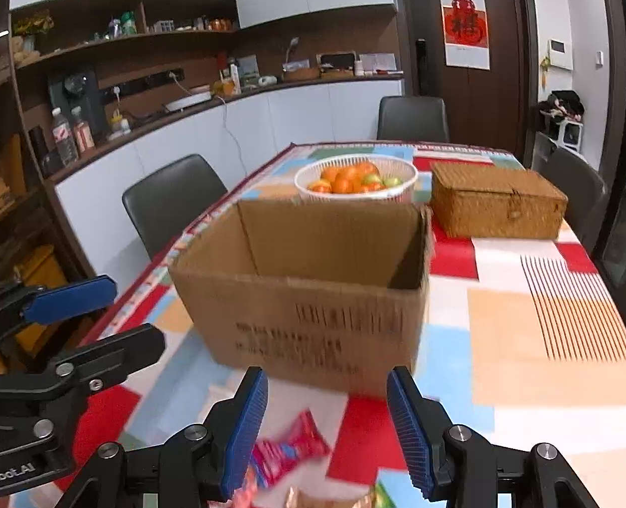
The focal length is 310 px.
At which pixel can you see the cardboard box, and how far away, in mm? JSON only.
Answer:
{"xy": [312, 306], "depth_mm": 227}

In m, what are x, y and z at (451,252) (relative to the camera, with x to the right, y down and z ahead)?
(0.229, -0.006, 0.477)

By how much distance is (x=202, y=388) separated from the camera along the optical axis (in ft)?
1.077

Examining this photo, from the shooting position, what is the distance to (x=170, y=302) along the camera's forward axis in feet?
1.559

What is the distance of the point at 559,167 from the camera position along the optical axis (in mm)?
647

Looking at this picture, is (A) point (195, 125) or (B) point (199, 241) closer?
(B) point (199, 241)

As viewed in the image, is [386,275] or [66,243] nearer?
[386,275]

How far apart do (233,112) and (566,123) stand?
2.030m

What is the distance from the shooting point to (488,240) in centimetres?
49.3

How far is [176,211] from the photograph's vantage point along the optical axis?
932 mm

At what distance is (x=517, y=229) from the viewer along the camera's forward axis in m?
0.475

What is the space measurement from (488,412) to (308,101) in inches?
79.77

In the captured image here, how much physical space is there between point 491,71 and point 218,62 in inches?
79.35

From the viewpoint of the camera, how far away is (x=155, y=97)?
1.510m

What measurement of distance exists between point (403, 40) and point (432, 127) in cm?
80.6

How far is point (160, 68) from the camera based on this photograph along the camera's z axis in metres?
1.480

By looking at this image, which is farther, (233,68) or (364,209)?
(233,68)

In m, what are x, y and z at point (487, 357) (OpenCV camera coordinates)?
(0.201, 0.115, 0.300)
